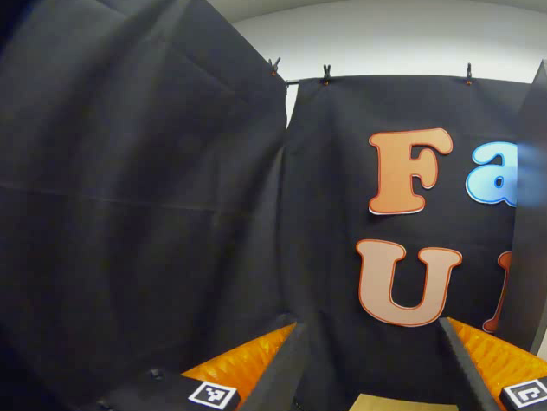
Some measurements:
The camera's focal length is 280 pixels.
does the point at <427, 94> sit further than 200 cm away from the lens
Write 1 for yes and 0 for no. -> 0
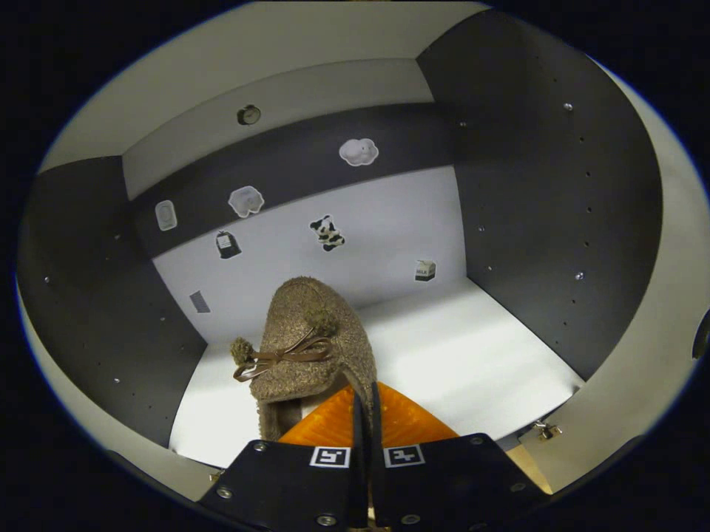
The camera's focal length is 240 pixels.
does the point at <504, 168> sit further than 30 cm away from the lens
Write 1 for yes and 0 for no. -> 0
